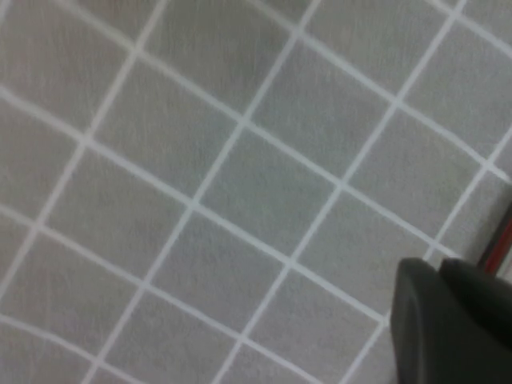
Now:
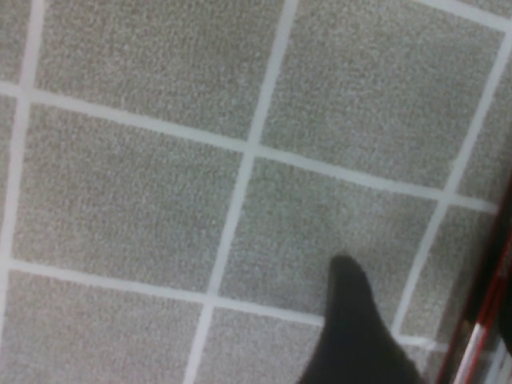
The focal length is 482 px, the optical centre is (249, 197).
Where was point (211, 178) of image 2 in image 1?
[369, 112]
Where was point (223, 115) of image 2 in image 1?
[388, 80]
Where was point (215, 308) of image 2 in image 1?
[342, 191]
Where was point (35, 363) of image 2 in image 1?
[230, 191]
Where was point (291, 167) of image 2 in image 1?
[413, 120]
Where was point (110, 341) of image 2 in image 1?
[277, 191]
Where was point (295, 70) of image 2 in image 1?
[432, 68]
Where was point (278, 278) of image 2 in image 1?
[383, 184]
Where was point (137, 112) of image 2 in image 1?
[346, 64]
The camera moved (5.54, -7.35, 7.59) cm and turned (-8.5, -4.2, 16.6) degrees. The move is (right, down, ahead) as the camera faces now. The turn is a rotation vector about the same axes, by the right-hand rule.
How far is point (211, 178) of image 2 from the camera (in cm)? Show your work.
Match in image 1: (369, 112)
Lens distortion: small
With the camera's turn undone = (369, 112) rotated by (8.5, 4.2, -16.6) degrees = (371, -4)
Disparity in y = -4 - 178 = -182 px
Pixels from centre = -4 - 197 = -201 px
Depth = (focal length * move down - pixels from centre * move ahead) / disparity = (482 * (-7.35) - (-201) * 7.59) / (-182) = (-3542.7 - (-1525.59)) / (-182) = -2017.11 / (-182) = 11.1 cm
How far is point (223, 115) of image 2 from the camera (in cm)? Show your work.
Match in image 1: (388, 80)
Lens distortion: small
With the camera's turn undone = (388, 80) rotated by (8.5, 4.2, -16.6) degrees = (382, -46)
Disparity in y = -46 - 115 = -161 px
Pixels from centre = -46 - 197 = -243 px
Depth = (focal length * move down - pixels from centre * move ahead) / disparity = (482 * (-7.35) - (-243) * 7.59) / (-161) = (-3542.7 - (-1844.37)) / (-161) = -1698.33 / (-161) = 10.5 cm
